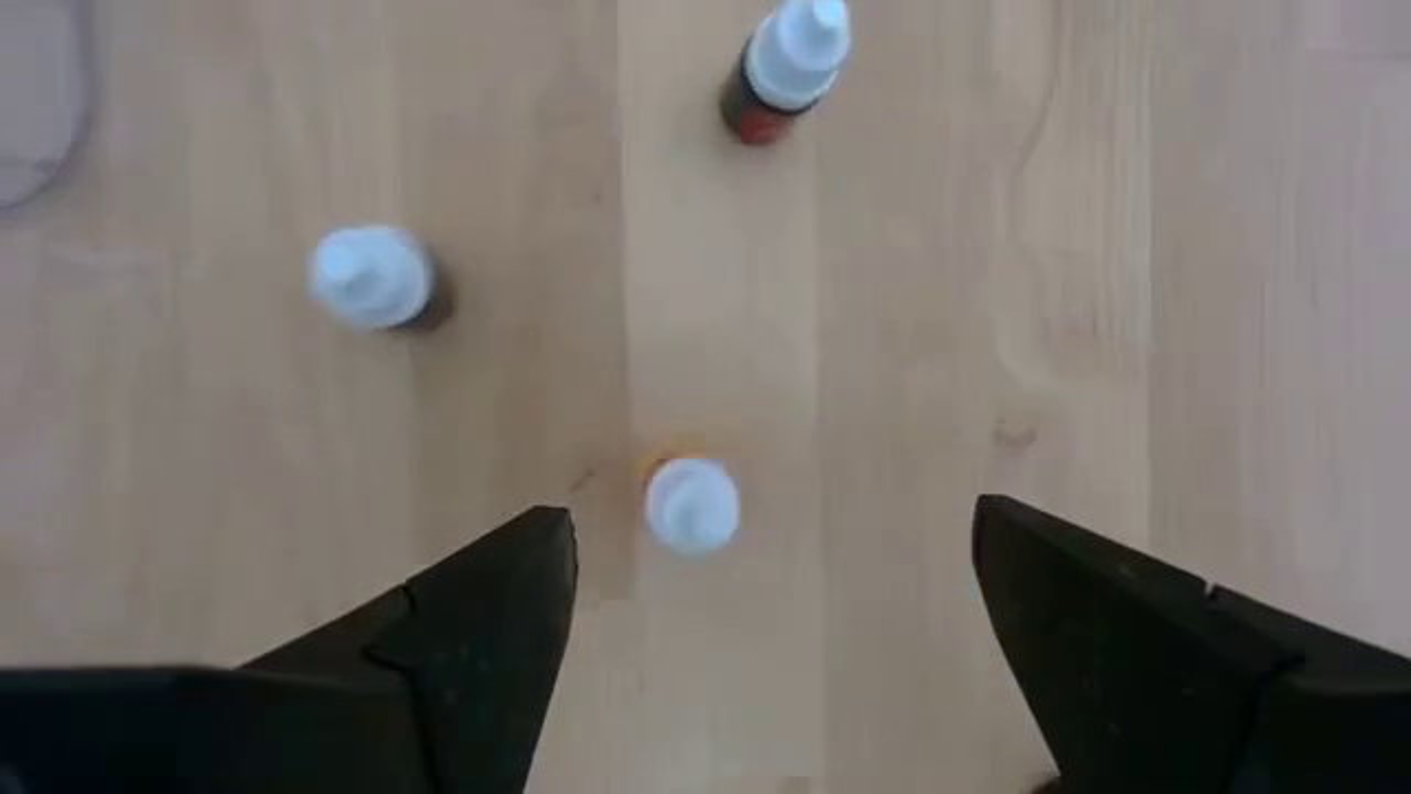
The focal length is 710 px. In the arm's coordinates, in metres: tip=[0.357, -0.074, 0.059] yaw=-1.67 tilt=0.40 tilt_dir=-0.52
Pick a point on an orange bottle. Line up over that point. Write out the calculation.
Orange bottle: pixel (695, 506)
Spot straight below the gripper: (745, 498)
Offset right in the image ≈ -0.010 m
Offset up in the image ≈ -0.001 m
Image right, in the arm's axes = (cos(yaw), sin(yaw)) = (cos(-1.67), sin(-1.67)) = (-0.099, -0.995)
Image up, in the arm's axes = (-sin(yaw), cos(yaw)) = (0.995, -0.099)
Move = offset right × image right + offset up × image up = -0.010 × (-0.099, -0.995) + (-0.001) × (0.995, -0.099) = (0.000, 0.010) m
Goal = tip + move = (0.357, -0.074) + (0.000, 0.010) = (0.357, -0.064) m
Length of the move = √(0.000² + 0.010²) = 0.010 m
Lined up to begin with (within 0.02 m)? 0.010 < 0.02, so yes
